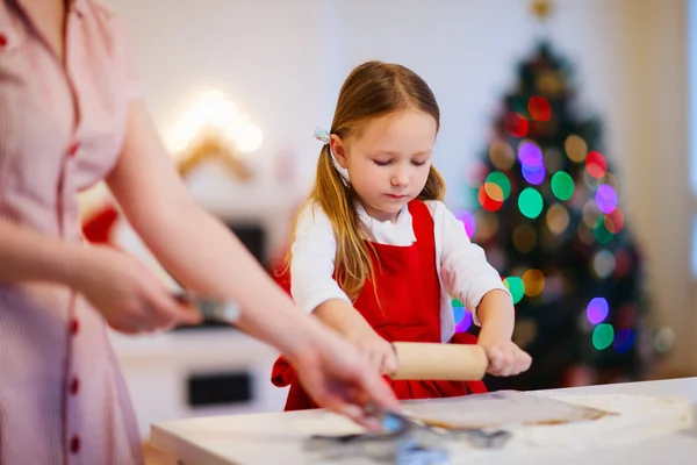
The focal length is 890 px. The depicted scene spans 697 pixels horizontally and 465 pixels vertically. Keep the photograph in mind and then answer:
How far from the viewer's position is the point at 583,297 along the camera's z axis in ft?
14.3

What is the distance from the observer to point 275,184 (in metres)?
4.28

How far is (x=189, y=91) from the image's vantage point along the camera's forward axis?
4137 mm

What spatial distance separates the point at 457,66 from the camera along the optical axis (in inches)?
184

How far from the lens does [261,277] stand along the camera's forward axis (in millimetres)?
941

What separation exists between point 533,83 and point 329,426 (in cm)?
368

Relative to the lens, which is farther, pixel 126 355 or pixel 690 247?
pixel 690 247

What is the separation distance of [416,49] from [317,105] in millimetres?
640

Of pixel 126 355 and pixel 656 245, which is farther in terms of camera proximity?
pixel 656 245

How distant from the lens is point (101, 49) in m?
0.93

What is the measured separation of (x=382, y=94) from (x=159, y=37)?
9.34 ft

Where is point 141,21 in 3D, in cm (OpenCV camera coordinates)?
(-94, -96, 404)

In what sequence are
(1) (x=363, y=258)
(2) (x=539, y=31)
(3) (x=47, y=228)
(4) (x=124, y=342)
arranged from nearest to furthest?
(3) (x=47, y=228)
(1) (x=363, y=258)
(4) (x=124, y=342)
(2) (x=539, y=31)

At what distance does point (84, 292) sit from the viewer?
798 millimetres

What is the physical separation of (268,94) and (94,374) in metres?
3.46

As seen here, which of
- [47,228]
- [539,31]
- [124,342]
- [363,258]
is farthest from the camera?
[539,31]

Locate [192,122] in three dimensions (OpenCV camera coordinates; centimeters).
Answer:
(-73, -51, 414)

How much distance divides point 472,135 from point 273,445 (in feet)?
12.8

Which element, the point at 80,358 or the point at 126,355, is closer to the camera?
the point at 80,358

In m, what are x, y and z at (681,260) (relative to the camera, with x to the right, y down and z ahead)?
(1.91, 0.16, 5.12)

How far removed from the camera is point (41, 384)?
2.85 ft

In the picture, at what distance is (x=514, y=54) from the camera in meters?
4.79

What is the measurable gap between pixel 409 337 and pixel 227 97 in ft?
9.54
